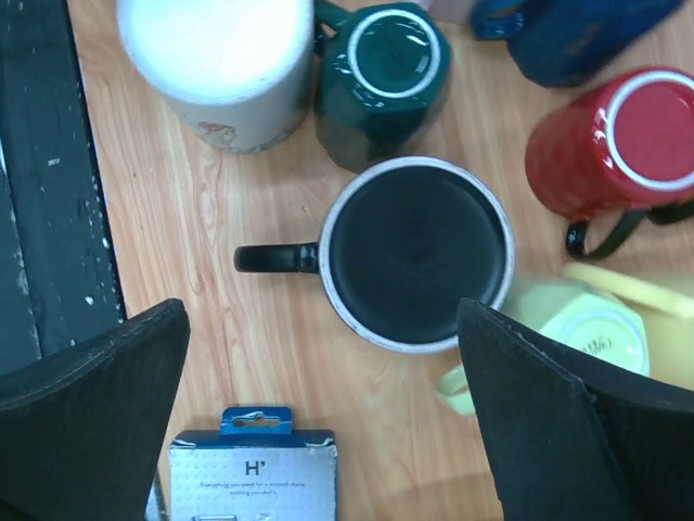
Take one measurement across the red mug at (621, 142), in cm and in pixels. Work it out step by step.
True size ≈ 8.0 cm
Opposite edges: (591, 90), (658, 204)
Size in the image = √((658 - 591)² + (204 - 90)²) = 132 px
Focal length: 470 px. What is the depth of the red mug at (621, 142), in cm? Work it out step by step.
Distance from the camera = focal length × true size / size in the image = 470 × 8.0 / 132 = 28.5 cm
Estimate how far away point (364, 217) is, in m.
0.24
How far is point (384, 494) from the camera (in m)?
0.35
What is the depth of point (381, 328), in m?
0.24
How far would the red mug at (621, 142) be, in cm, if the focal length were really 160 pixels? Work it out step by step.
Distance from the camera = focal length × true size / size in the image = 160 × 8.0 / 132 = 9.7 cm
